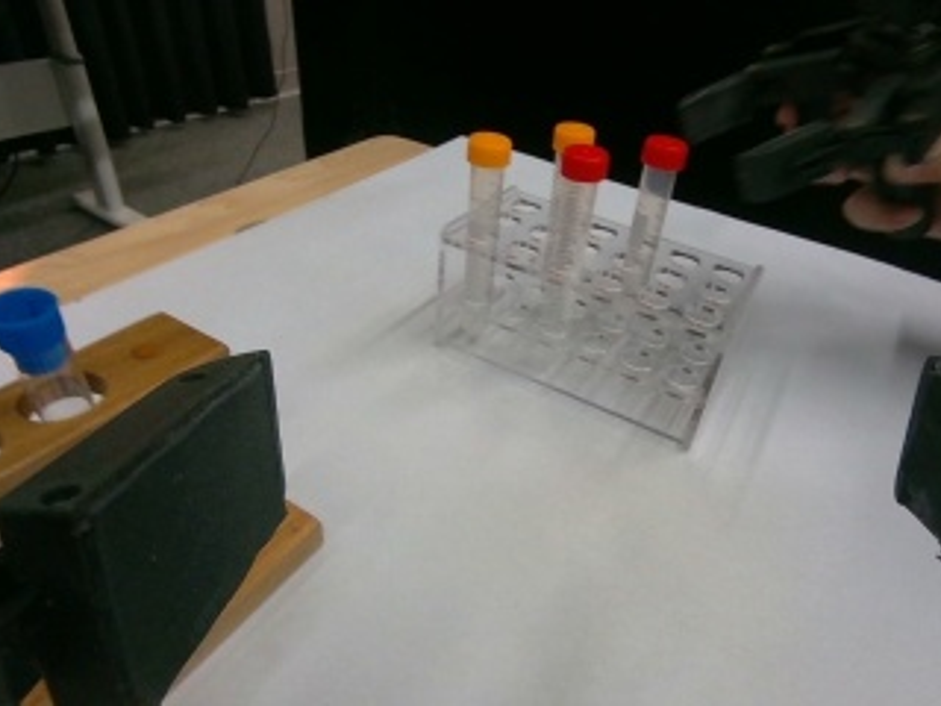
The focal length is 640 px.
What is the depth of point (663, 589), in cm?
25.7
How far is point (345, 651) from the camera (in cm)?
22.3
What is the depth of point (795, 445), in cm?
33.7
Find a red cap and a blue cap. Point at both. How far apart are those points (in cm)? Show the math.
Red cap: at (666, 151), depth: about 31.1 cm
Blue cap: at (22, 313), depth: about 16.2 cm
Offset across the image: about 21.5 cm
Depth offset = 31.1 - 16.2 = 14.9 cm
Straight-line distance = sqrt(offset across the image^2 + depth offset^2) = sqrt(21.5^2 + 14.9^2) = 26.2 cm
